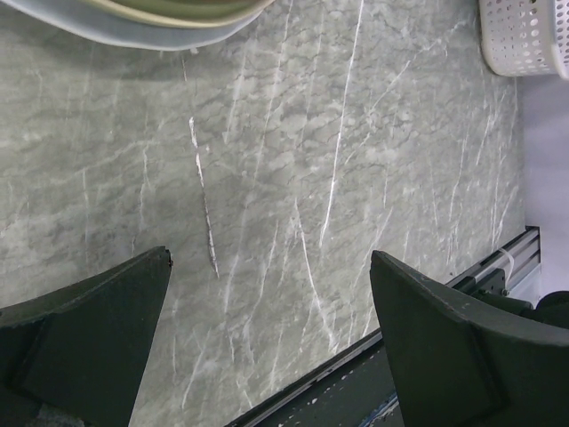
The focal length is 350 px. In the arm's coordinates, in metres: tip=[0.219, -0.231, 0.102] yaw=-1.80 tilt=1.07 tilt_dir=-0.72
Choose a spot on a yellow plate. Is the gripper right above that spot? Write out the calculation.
Yellow plate: at (179, 13)
Where the gripper would land: (181, 243)
Offset right in the picture ≈ -0.033 m
Offset up in the picture ≈ 0.102 m
Picture right, in the arm's axes = (cos(yaw), sin(yaw)) = (cos(-1.80), sin(-1.80)) = (-0.227, -0.974)
Picture up, in the arm's axes = (-sin(yaw), cos(yaw)) = (0.974, -0.227)
Move = offset right × picture right + offset up × picture up = -0.033 × (-0.227, -0.974) + 0.102 × (0.974, -0.227) = (0.107, 0.009) m
New position = tip + move = (0.219, -0.231) + (0.107, 0.009) = (0.326, -0.222) m
Distance to move = √(0.107² + 0.009²) = 0.107 m
Lined up (within 0.02 m)? 0.107 ≥ 0.02, so no
